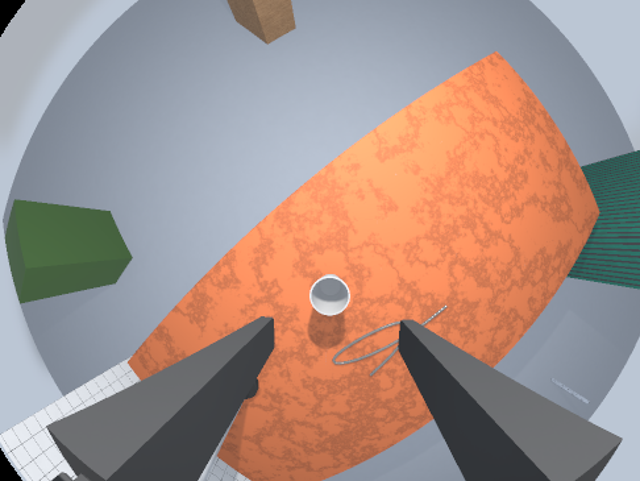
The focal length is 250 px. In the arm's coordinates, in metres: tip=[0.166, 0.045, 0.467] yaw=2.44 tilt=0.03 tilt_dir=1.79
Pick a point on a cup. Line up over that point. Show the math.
Cup: pixel (329, 295)
Where the gripper would land: (333, 263)
Gap right in the image ≈ -0.008 m
Gap up in the image ≈ -0.068 m
Image right, in the arm's axes = (cos(yaw), sin(yaw)) = (cos(2.44), sin(2.44)) = (-0.764, 0.645)
Image up, in the arm's axes = (-sin(yaw), cos(yaw)) = (-0.645, -0.764)
Move = gap right × image right + gap up × image up = -0.008 × (-0.764, 0.645) + (-0.068) × (-0.645, -0.764) = (0.050, 0.047) m
Target = tip + move = (0.166, 0.045) + (0.050, 0.047) = (0.216, 0.092) m
Distance to move = √(0.050² + 0.047²) = 0.069 m
Already lined up (within 0.02 m)? 0.069 ≥ 0.02, so no
